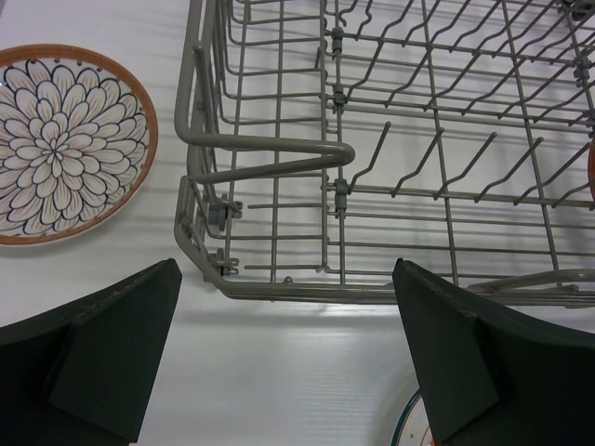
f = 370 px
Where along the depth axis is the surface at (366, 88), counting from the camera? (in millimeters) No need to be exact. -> 422
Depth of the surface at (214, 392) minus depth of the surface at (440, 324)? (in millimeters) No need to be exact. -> 215
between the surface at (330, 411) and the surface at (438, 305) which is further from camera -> surface at (330, 411)
